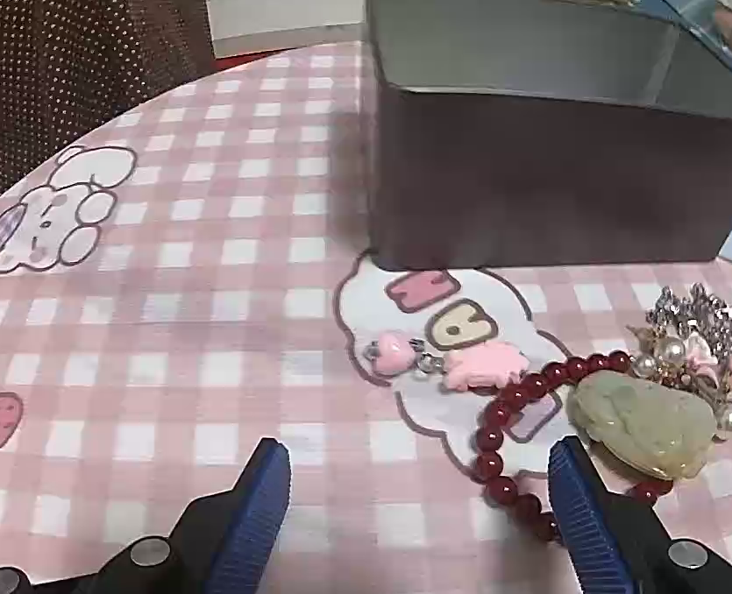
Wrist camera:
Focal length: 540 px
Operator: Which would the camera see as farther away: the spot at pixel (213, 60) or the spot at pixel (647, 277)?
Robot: the spot at pixel (213, 60)
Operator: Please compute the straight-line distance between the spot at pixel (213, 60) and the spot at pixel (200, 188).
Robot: 93.9 cm
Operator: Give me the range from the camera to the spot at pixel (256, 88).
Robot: 26.7 cm
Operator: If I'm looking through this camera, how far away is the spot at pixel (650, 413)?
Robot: 13.6 cm
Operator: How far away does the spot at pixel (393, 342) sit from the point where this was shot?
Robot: 16.2 cm
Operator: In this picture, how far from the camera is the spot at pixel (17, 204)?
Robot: 21.2 cm
